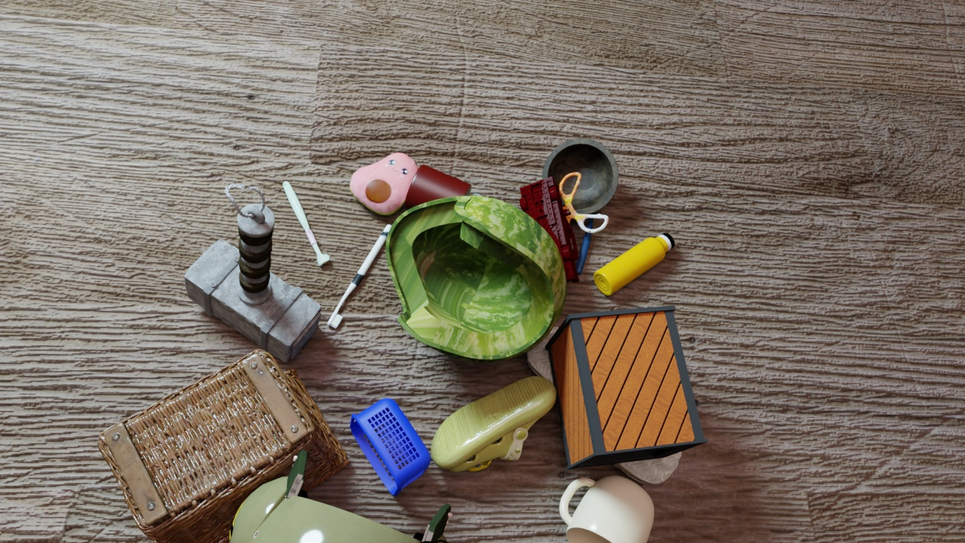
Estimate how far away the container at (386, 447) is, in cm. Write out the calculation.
Opposite edges: (367, 407), (413, 481)
Actual size across the view ≈ 11.4 cm
Size in pixels = √((413 − 367)² + (481 − 407)²) = 87 px
Focal length ≈ 690 px
Distance = focal length × actual size / size in pixels = 690 × 11.4 / 87 = 90.4 cm
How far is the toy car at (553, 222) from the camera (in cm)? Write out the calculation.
Opposite edges: (534, 182), (568, 281)
Actual size across the view ≈ 16.1 cm
Size in pixels = √((568 − 534)² + (281 − 182)²) = 105 px
Distance = focal length × actual size / size in pixels = 690 × 16.1 / 105 = 105.8 cm
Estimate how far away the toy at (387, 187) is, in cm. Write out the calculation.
Opposite edges: (349, 182), (412, 182)
Actual size across the view ≈ 9.8 cm
Size in pixels = 412 − 349 = 63 px
Distance = focal length × actual size / size in pixels = 690 × 9.8 / 63 = 107.3 cm
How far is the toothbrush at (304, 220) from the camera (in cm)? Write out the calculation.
Opposite edges: (287, 181), (325, 263)
Actual size across the view ≈ 13.9 cm
Size in pixels = √((325 − 287)² + (263 − 181)²) = 90 px
Distance = focal length × actual size / size in pixels = 690 × 13.9 / 90 = 106.6 cm
